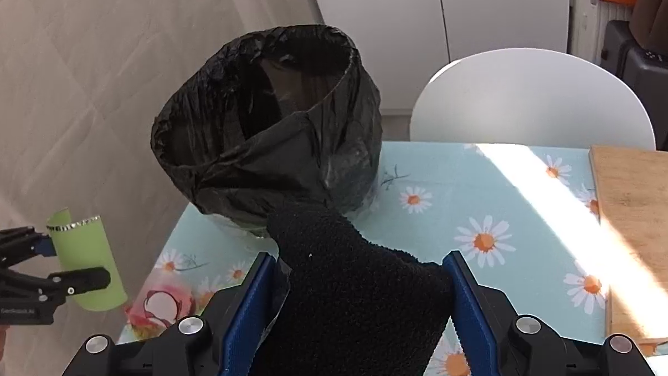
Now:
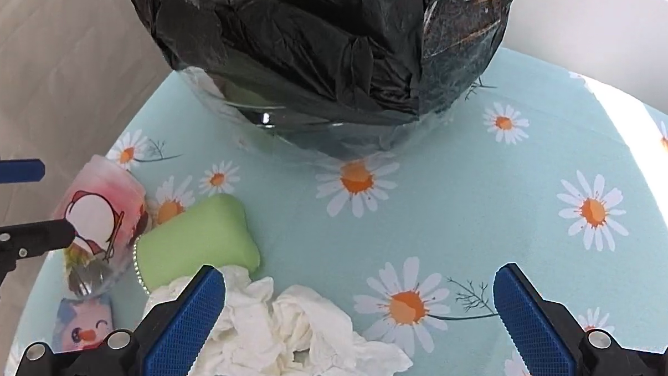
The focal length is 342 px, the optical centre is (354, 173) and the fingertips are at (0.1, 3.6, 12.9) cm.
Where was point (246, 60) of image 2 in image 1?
[242, 212]
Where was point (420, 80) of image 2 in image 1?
[331, 200]
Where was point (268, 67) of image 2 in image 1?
[253, 214]
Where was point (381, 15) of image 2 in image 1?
[298, 178]
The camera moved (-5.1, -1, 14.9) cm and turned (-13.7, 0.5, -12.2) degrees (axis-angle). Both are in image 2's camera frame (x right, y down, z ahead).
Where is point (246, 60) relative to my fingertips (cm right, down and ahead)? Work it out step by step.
Match in image 1: (242, 212)
Lens distortion: too large to triangulate
Depth ≈ 11.4 cm
Right of the camera ≈ -3.9 cm
Down from the camera ≈ -4.1 cm
Offset = (right, down, depth) - fingertips = (-3.9, -4.1, 11.4) - (0.1, 3.6, 12.9) = (-4.0, -7.7, -1.5) cm
Between the fingers? no
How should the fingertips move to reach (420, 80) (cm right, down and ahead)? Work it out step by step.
Match in image 1: (331, 200)
Lens distortion: small
Corrected for the turn = (331, 200) rotated by (13.7, -0.5, 12.2) degrees = (331, 112)
Parallax in x = 331 - 420 = -89 px
Pixels from centre = 331 - 354 = -23 px
Depth = (focal length * move right - pixels from centre * move ahead) / parallax = (342 * (-5.1) - (-23) * 14.9) / (-89) = (-1744.2 - (-342.7)) / (-89) = -1401.5 / (-89) = 15.7 cm
Right of the camera ≈ 3.2 cm
Down from the camera ≈ -4.5 cm
Offset = (right, down, depth) - fingertips = (3.2, -4.5, 15.7) - (0.1, 3.6, 12.9) = (3.1, -8.1, 2.8) cm
Between the fingers? no
